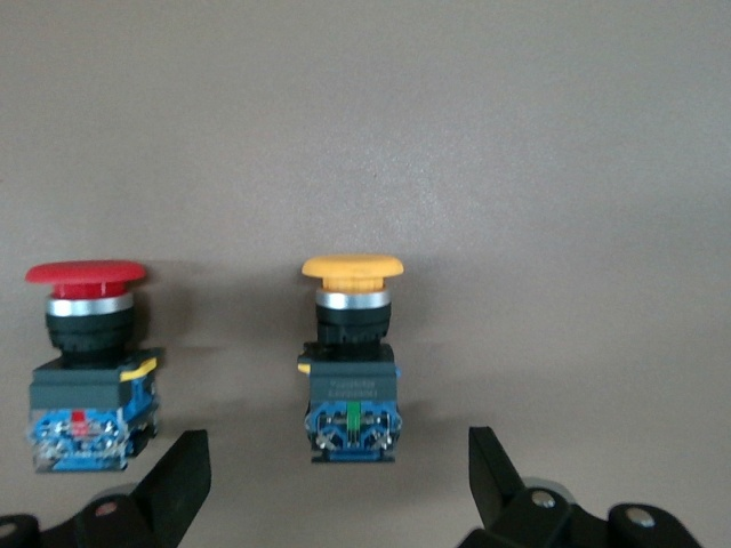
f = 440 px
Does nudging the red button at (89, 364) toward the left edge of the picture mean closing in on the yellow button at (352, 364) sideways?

No

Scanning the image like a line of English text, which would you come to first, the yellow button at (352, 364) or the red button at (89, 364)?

The red button

